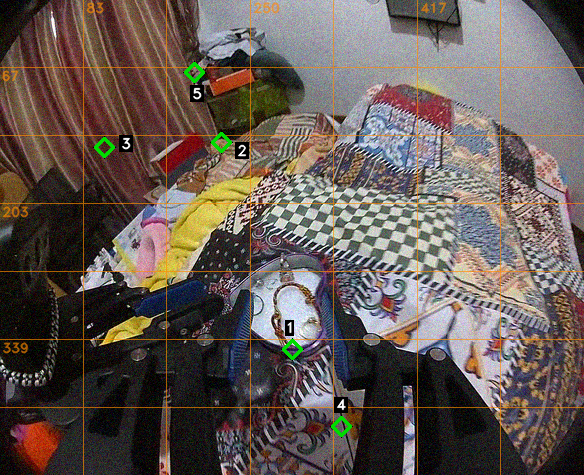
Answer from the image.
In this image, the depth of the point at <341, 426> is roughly fourteen centimetres.
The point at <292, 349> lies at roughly eighteen centimetres from the camera.
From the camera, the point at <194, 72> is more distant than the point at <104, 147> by twenty-five centimetres.
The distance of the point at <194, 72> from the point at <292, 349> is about one hundred ninety-six centimetres.
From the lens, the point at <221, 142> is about ninety-one centimetres away.
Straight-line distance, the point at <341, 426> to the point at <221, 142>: one hundred three centimetres.
